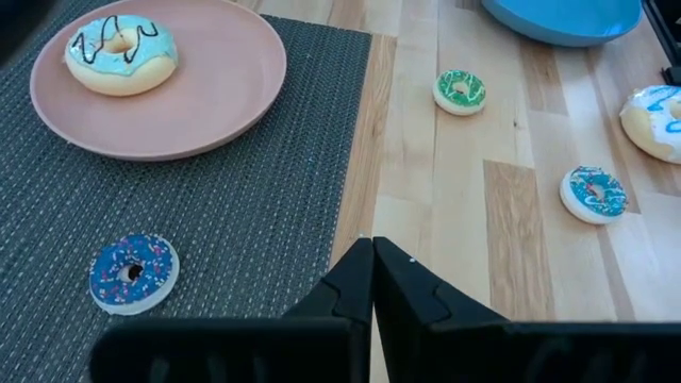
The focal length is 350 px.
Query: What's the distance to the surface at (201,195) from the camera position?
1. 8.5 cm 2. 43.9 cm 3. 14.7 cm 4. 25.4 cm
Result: 4.
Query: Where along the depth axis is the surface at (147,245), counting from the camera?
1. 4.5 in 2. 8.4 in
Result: 2.
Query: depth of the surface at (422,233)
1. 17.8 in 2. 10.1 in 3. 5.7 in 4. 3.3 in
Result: 2.
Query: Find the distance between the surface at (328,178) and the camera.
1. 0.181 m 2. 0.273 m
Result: 2.
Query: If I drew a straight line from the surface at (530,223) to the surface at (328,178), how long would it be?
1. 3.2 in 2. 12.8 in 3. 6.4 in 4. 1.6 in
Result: 3.
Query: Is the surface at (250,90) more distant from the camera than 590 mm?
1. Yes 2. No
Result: 2.
